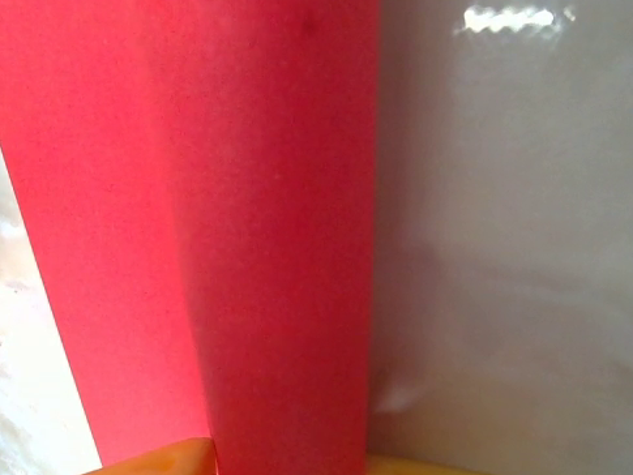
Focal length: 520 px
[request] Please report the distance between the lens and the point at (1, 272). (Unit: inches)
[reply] 4.5
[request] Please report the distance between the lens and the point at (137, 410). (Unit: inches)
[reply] 4.0
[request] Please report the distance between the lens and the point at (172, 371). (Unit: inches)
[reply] 3.6
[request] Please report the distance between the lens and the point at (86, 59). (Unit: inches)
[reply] 2.7
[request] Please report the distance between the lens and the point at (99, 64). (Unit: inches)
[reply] 2.7
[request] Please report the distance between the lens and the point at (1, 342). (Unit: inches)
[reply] 5.3
